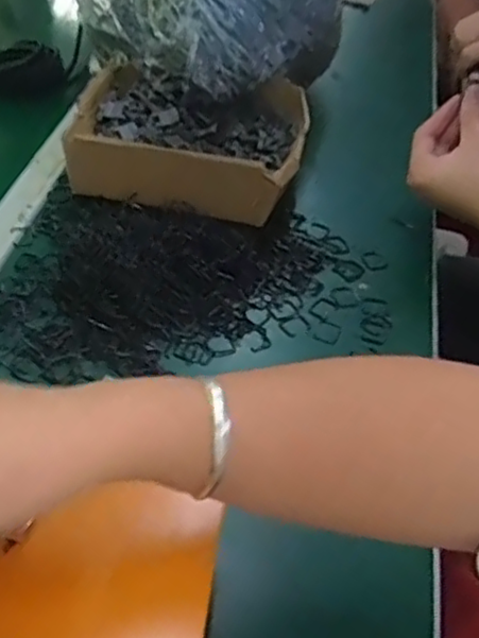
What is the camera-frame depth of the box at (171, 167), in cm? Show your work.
Opposite edges: (71, 122), (300, 164)
Physical size across the view ≈ 25.7 cm
Size in pixels = √((300 - 71)² + (164 - 122)²) = 233 px
Focal length ≈ 700 px
Depth = focal length · physical size / size in pixels = 700 · 25.7 / 233 = 77.2 cm
